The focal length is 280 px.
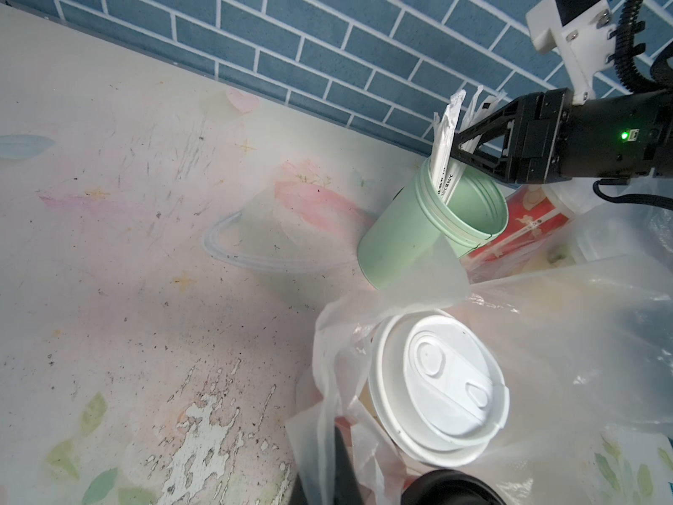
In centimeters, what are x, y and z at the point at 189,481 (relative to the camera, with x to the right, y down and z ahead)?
(-13.0, 18.8, 23.1)

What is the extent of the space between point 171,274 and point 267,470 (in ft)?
0.695

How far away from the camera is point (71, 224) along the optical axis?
28.3 cm

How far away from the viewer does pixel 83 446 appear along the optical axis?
0.703ft

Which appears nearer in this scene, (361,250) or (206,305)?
(206,305)

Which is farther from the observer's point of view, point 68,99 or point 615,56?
point 68,99

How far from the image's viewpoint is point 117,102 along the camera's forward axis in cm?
37.0

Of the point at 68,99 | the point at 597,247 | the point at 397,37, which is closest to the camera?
the point at 597,247

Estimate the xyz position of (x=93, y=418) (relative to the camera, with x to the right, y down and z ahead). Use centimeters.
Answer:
(-20.9, 13.2, 22.4)

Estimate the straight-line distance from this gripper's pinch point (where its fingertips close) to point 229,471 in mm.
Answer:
225

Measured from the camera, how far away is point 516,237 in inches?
15.79

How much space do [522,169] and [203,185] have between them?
0.353 meters

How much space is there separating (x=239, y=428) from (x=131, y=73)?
0.460m

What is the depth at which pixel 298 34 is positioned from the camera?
17.08 inches

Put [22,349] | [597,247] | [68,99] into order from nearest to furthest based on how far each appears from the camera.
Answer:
1. [22,349]
2. [597,247]
3. [68,99]

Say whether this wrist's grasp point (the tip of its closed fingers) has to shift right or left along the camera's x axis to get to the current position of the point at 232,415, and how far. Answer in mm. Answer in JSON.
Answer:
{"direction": "left", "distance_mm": 99}

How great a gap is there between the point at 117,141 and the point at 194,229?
14.3 centimetres

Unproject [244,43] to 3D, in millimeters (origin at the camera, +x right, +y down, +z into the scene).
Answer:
(-139, -290, 434)

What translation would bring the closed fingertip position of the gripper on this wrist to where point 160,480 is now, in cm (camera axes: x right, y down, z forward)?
(-14.6, 12.6, 13.2)

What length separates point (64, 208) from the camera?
0.287 m

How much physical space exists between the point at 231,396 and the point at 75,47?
47.7cm

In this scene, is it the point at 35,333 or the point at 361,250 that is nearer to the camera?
the point at 35,333

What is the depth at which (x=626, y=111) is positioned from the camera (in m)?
0.219

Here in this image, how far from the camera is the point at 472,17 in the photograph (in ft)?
1.442

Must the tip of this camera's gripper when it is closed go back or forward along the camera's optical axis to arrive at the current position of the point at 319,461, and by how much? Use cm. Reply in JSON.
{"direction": "back", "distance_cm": 2.0}

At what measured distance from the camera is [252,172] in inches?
15.97

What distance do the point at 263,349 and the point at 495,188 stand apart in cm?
30.3
